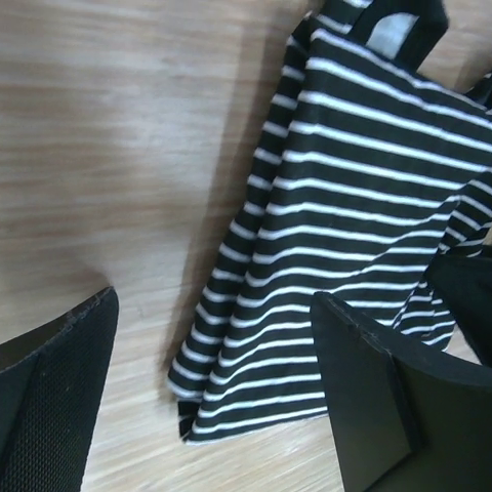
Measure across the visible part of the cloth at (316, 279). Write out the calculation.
True size ≈ 17.3 cm
Edges: (232, 436), (425, 79)
Size in the image = √((425 − 232)² + (436 − 79)²) = 406 px
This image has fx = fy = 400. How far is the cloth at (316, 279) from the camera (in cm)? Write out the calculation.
Distance = focal length × true size / size in the image = 400 × 17.3 / 406 = 17.0 cm
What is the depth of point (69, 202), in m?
0.13
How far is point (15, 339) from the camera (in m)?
0.10
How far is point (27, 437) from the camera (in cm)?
7.8
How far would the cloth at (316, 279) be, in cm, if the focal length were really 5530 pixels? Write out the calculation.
Distance = focal length × true size / size in the image = 5530 × 17.3 / 406 = 235.6 cm
